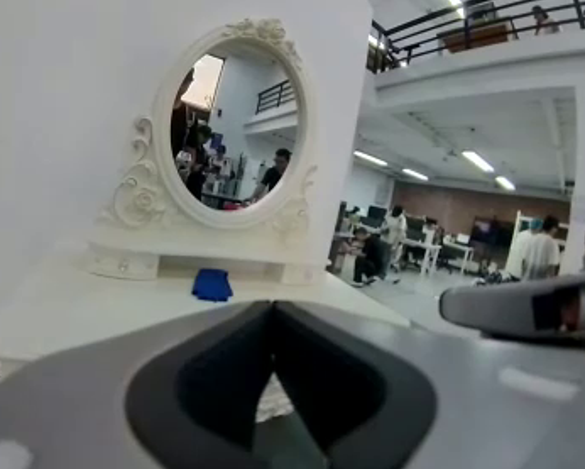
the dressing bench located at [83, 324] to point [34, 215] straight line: 0.39 m
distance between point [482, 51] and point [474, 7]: 0.99 m
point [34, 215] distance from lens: 0.48 m
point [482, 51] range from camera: 1.82 m
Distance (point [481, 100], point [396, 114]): 1.37 m
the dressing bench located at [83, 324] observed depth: 0.37 m
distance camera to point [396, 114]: 3.37 m
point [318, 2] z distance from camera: 0.73 m
